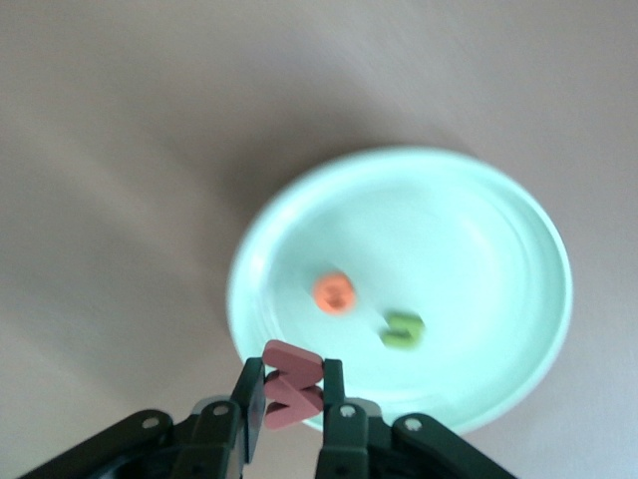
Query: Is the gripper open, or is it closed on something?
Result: The gripper is closed on a pinkish-red piece held between its jaws.
Query: Under 500 mm from the camera, the green plate near (399,289)? Answer yes or no.
Result: yes
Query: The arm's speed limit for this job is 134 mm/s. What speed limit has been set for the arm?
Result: The arm's speed limit is 134 mm/s.
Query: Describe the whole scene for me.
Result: A round, pale mint-green plate sits on a plain greyish surface, with a small orange piece and a small green piece on it. At the bottom of the view, a black gripper holds a pinkish-red zigzag-shaped piece near the plate's edge. The background is slightly blurry and a soft shadow falls beside the plate.
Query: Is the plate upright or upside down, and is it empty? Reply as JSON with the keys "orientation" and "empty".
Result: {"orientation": "upright", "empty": false}
Query: Give the depth of the spot at (322,295) relative to the camera. I need it in mm.
Result: 242 mm
